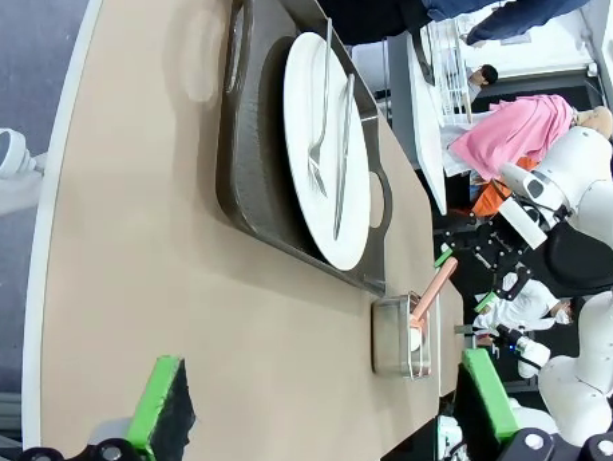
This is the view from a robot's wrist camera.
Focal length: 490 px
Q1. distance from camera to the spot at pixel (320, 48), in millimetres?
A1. Roughly 485 mm.

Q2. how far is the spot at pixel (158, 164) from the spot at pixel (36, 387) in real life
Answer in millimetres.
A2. Roughly 148 mm.

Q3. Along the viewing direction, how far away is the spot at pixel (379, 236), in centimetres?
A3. Roughly 68.3 cm.

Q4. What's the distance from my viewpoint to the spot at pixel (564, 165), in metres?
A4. Roughly 0.680 m.

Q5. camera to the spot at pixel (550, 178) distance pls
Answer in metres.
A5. Roughly 0.665 m.

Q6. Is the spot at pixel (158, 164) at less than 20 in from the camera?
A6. Yep.

